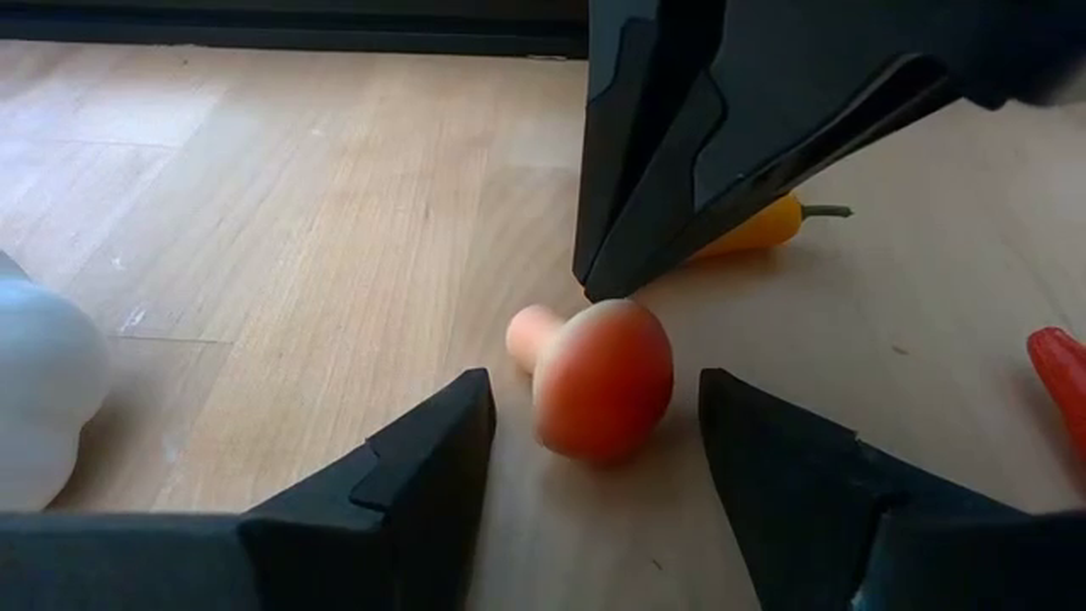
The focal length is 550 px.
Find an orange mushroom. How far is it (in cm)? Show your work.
Location: (598, 377)
Opposite edges: (533, 388), (672, 377)
Size in pixels = √((672 - 533)² + (388 - 377)²) = 139 px
True size ≈ 2.3 cm
Distance = focal length · true size / size in pixels = 550 · 2.3 / 139 = 9.1 cm
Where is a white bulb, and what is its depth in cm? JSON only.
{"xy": [36, 394], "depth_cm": 8.9}
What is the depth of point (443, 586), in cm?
7.6
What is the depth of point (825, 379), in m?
0.111
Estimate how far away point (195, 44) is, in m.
0.206
